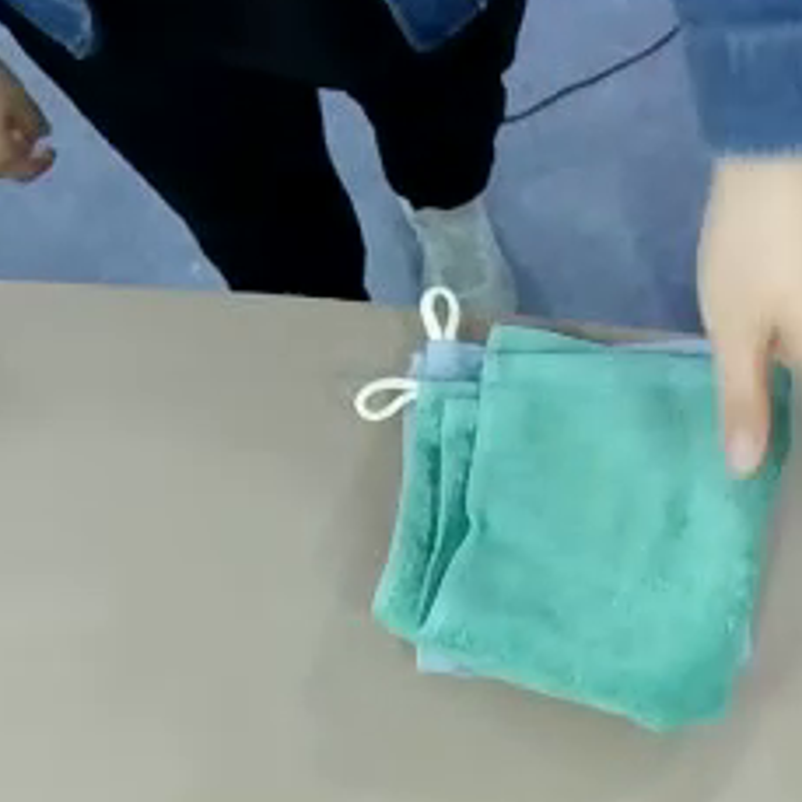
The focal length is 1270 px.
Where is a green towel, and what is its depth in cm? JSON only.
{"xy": [597, 548], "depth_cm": 61.9}
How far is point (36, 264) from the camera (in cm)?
174.9
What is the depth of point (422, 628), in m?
0.606
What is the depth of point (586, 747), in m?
0.629
